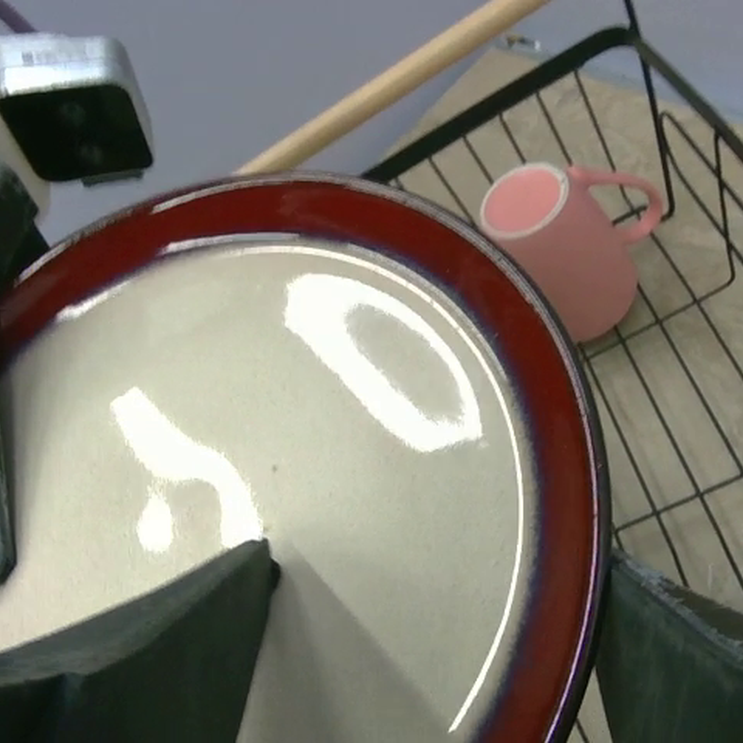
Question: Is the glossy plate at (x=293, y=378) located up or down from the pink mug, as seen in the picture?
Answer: down

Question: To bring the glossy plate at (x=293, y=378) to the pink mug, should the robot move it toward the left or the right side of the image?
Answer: right

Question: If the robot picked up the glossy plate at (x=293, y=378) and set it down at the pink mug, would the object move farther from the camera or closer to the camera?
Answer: farther

